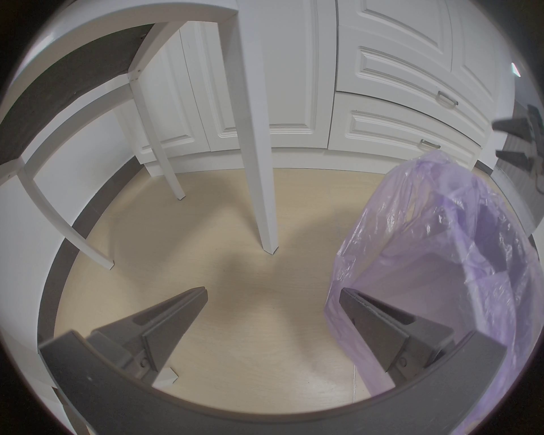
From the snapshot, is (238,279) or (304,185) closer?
(238,279)

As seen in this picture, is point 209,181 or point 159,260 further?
point 209,181

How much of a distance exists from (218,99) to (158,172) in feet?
1.517

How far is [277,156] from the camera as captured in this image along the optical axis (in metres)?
0.486

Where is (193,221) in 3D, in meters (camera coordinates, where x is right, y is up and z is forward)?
(-0.222, -0.009, 0.385)

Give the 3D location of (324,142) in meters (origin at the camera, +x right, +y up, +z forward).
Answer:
(0.167, 0.242, 0.419)

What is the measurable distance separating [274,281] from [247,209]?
0.680ft

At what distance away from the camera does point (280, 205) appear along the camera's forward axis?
1.314 feet

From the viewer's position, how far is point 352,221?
0.348 meters

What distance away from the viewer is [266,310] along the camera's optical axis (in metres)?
0.235

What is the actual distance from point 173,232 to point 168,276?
133mm

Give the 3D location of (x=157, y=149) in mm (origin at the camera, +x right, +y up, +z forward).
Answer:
(-312, 189, 317)

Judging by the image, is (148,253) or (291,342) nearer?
(291,342)

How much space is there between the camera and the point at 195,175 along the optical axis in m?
0.546

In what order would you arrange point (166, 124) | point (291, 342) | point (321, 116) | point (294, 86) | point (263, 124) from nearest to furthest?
point (263, 124) < point (291, 342) < point (294, 86) < point (321, 116) < point (166, 124)

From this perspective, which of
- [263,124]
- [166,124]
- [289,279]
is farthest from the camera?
[166,124]

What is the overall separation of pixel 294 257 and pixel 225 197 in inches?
10.98

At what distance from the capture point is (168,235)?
35.7 cm

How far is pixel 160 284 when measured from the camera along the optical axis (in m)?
0.267

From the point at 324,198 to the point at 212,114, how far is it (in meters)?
0.428

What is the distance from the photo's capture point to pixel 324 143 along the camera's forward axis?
423 millimetres

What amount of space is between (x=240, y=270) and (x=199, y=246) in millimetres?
124

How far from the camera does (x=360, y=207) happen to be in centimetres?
37.6
